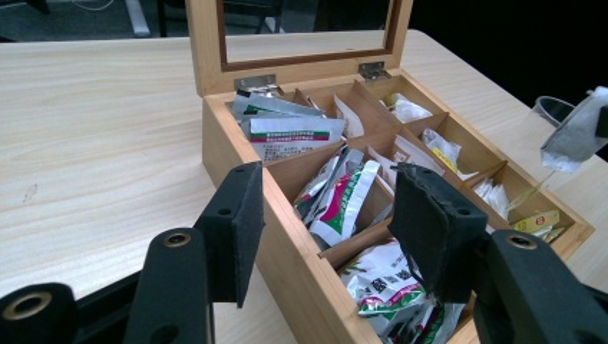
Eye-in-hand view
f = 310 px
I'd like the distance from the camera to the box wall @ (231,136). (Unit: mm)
214
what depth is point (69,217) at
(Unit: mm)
225
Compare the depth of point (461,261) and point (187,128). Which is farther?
point (187,128)
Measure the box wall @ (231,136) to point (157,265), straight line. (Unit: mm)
161
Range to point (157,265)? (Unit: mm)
60
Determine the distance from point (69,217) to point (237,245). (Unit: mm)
218
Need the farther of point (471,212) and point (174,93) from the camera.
point (174,93)
